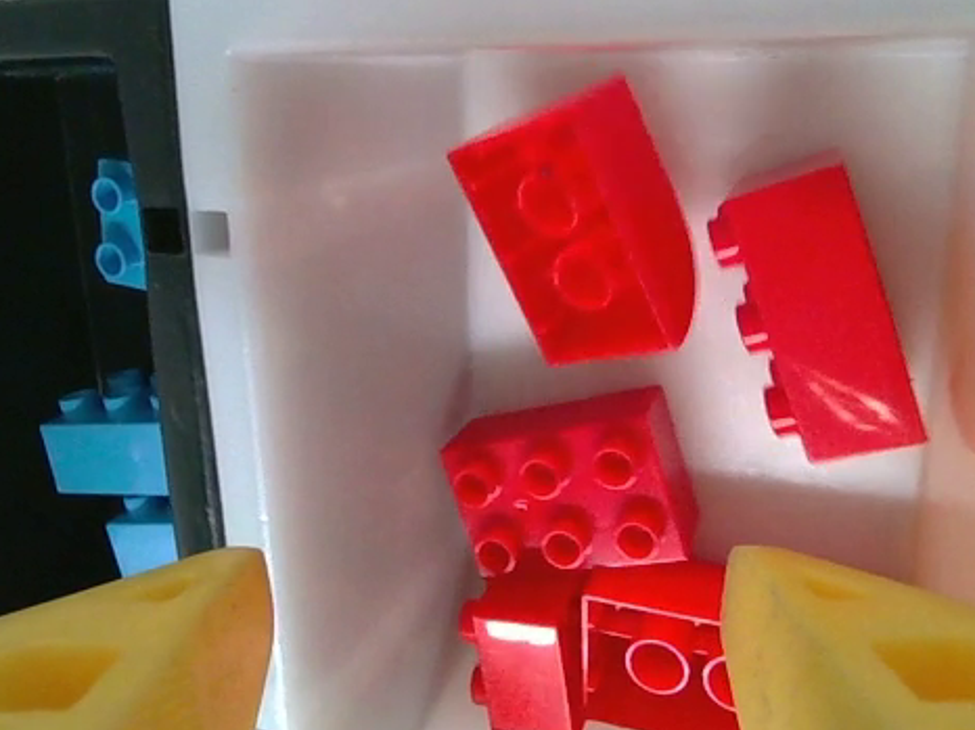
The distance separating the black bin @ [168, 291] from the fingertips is 3 inches.
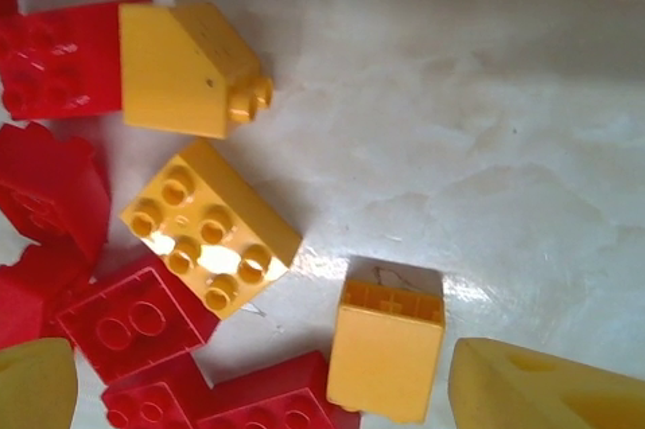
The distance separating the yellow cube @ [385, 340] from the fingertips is 3 inches.
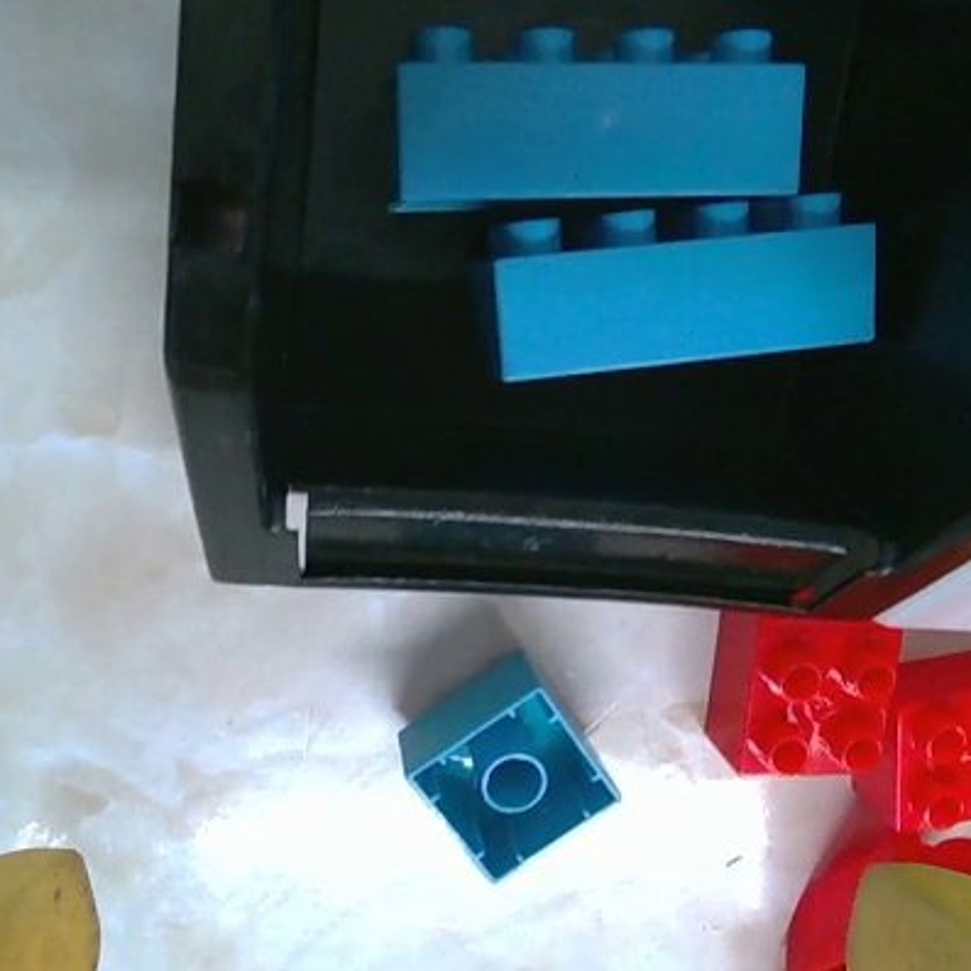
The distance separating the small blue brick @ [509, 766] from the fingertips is 4 inches.
